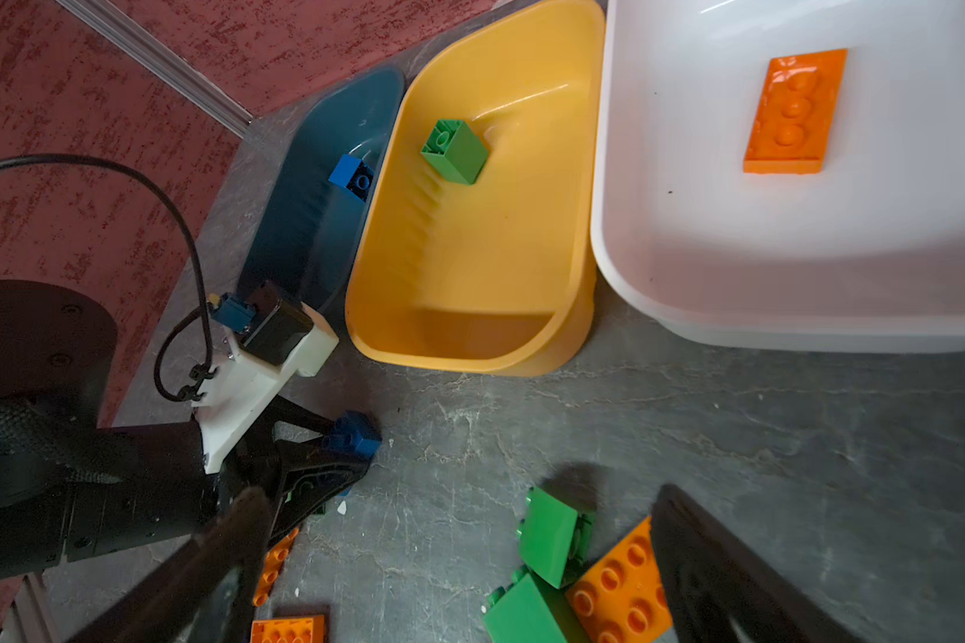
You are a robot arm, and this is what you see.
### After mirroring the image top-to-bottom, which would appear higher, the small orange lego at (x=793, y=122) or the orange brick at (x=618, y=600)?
The orange brick.

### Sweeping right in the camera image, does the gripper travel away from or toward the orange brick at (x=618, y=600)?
Toward.

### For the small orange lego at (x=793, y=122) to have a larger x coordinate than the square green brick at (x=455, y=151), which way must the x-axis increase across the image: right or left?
Right.

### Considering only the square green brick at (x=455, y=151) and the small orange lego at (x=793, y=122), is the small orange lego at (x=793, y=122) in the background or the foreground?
The foreground.

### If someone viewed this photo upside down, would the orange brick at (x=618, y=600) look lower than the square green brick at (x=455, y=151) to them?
No.

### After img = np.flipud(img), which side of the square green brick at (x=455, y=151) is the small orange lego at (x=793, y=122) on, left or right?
Right.

